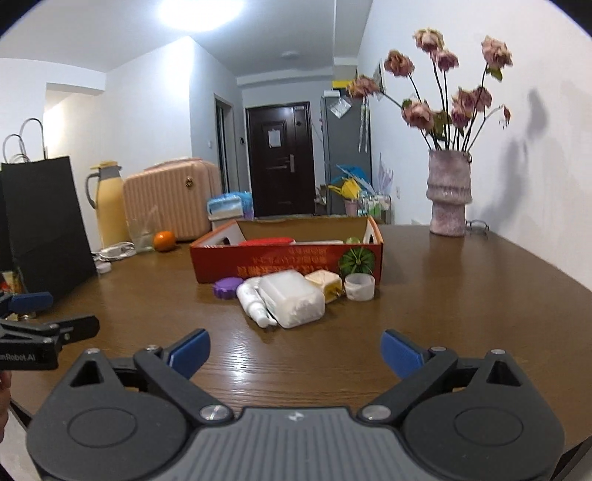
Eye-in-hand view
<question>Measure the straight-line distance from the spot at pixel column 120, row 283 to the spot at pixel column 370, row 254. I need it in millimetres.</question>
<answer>514</answer>
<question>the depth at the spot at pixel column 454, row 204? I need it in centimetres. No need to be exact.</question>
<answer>65</answer>
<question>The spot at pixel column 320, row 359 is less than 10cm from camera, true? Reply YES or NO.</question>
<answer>NO</answer>
